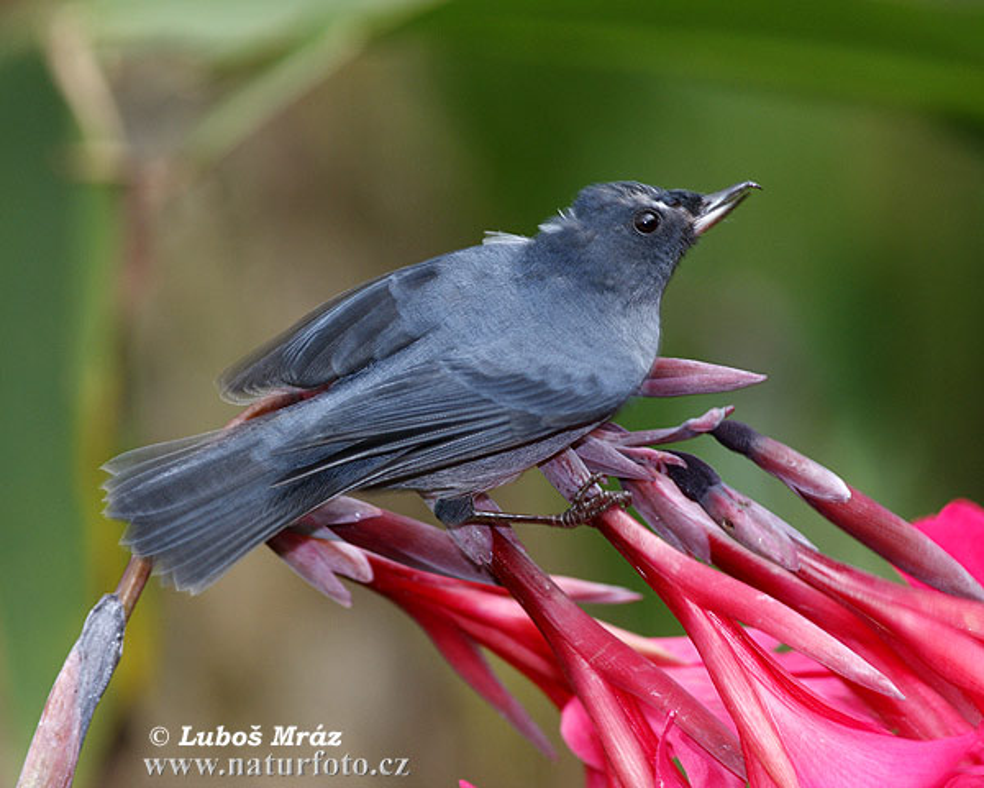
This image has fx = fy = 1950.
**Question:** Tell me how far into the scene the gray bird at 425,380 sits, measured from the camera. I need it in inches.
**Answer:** Around 11.1 inches.

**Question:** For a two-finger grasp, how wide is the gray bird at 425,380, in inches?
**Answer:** Somewhere near 1.6 inches.

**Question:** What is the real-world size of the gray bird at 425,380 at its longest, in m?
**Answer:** I'd say 0.105 metres.

